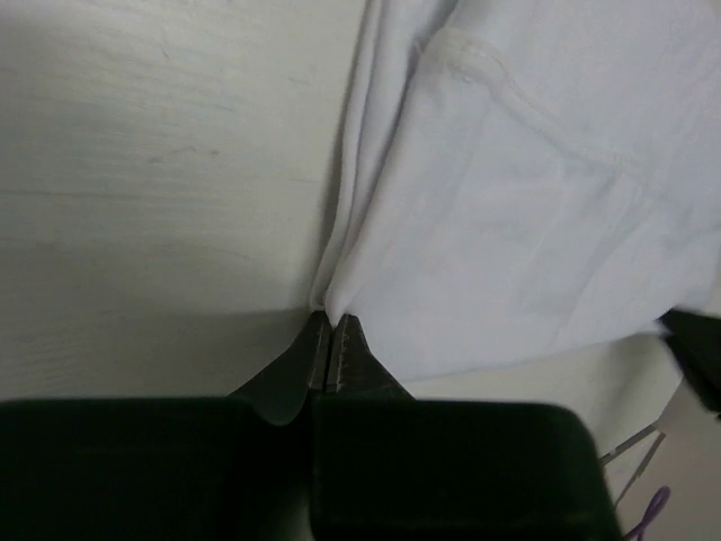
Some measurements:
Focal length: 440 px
depth at pixel (677, 214): 28cm
farther one between pixel (41, 351) and pixel (344, 302): pixel (344, 302)
pixel (188, 322) z distance from camera: 12cm
pixel (552, 278) camera distance: 23cm
z offset pixel (605, 255) from pixel (314, 369): 16cm
